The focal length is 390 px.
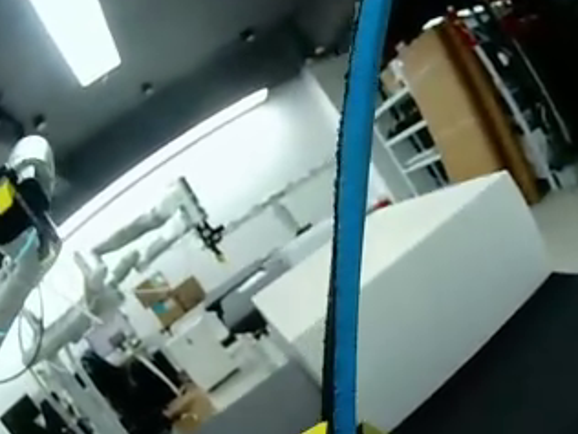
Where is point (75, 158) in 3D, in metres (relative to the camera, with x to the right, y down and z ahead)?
(-2.883, -0.896, 4.658)

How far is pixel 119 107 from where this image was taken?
14.905 feet

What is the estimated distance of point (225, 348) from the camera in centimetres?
371.5

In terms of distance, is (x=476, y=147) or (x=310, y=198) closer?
(x=476, y=147)

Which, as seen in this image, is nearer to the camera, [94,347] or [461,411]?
[461,411]

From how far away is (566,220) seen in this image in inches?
85.62

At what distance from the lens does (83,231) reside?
461.6cm

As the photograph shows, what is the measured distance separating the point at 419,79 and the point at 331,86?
2017 mm

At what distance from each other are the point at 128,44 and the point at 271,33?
2306 millimetres

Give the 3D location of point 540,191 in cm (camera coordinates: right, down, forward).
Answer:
(217.1, -31.3, 289.3)

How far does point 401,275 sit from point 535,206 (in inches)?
122.09

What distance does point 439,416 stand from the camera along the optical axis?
0.999ft

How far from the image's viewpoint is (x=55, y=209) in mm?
4578

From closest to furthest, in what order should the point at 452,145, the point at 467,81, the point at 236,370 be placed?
the point at 467,81 → the point at 452,145 → the point at 236,370

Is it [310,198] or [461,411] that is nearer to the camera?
[461,411]

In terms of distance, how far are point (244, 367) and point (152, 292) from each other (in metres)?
1.34

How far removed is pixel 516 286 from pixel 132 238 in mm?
1472

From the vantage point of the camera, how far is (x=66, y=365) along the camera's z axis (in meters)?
1.77

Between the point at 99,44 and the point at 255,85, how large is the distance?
3.36m

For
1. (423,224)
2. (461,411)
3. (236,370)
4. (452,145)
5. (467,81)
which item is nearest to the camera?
(461,411)

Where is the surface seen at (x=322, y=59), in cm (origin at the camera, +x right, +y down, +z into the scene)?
(41.2, -228.1, 526.1)

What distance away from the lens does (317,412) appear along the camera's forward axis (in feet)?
1.50

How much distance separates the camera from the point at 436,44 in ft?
9.54
